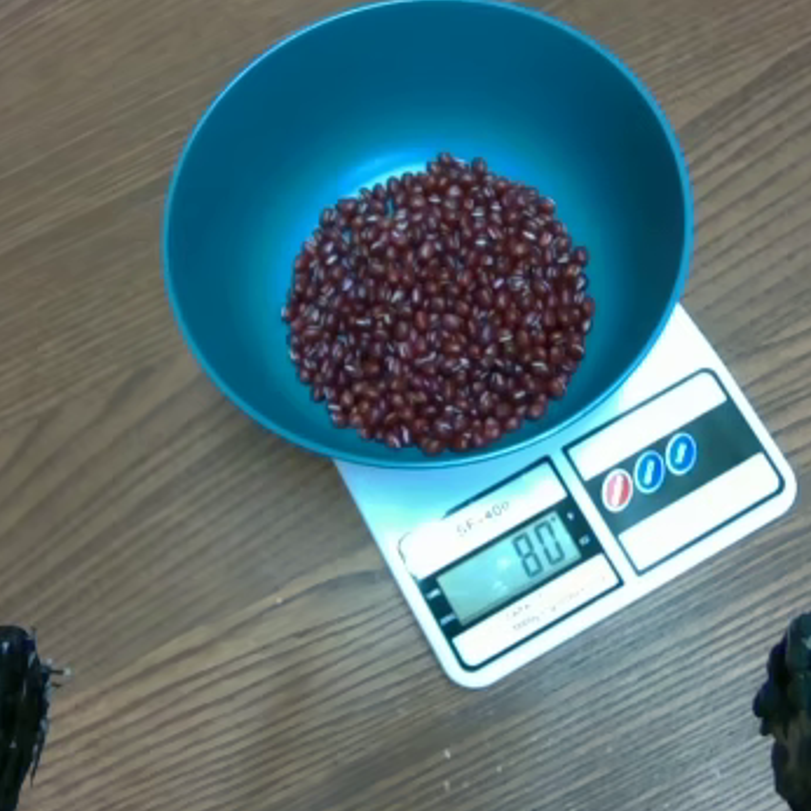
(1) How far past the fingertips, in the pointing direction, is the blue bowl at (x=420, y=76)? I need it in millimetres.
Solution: 241 mm
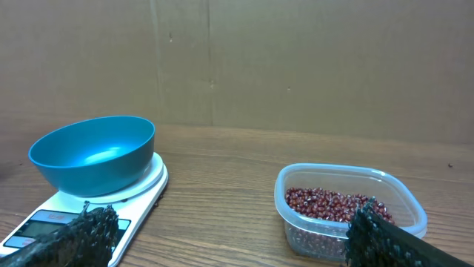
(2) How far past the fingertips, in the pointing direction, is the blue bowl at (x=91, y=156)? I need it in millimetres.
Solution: 285 mm
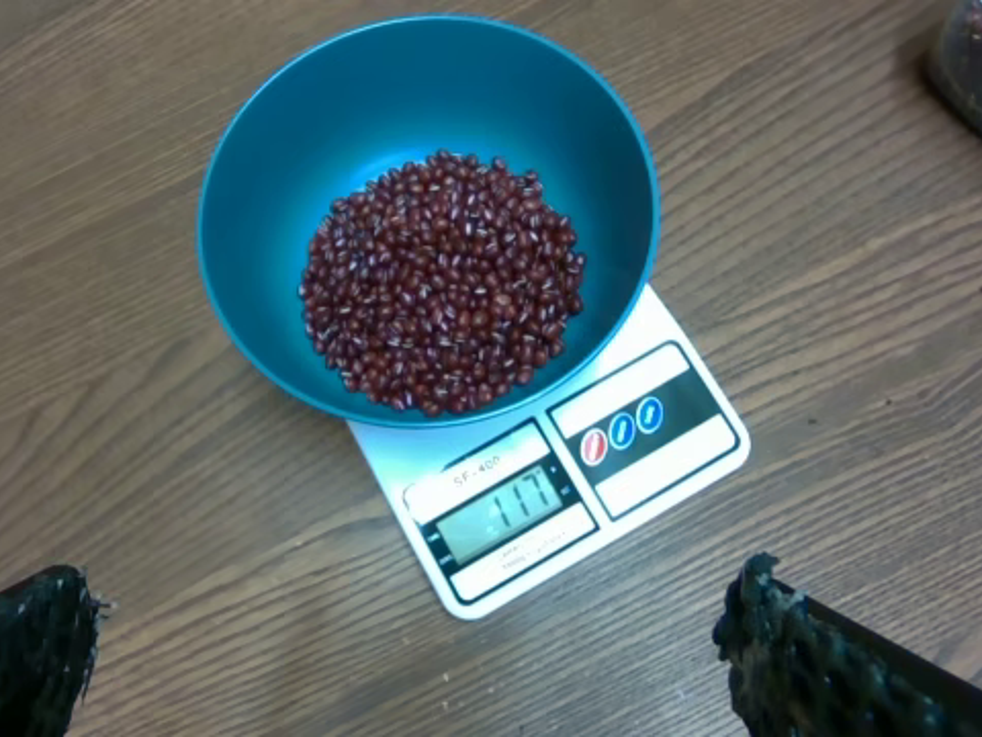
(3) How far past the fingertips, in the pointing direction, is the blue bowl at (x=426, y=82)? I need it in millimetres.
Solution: 242 mm
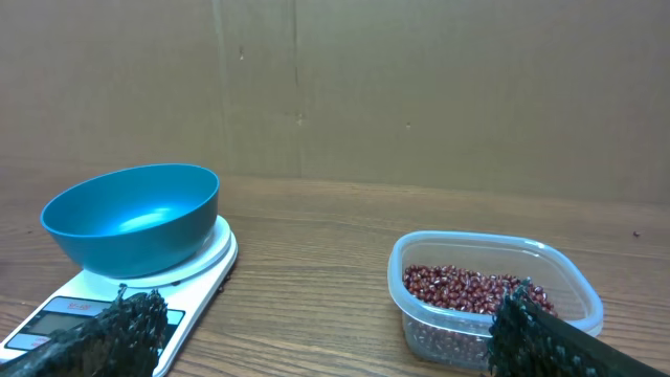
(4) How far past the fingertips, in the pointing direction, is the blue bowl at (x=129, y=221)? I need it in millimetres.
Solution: 285 mm
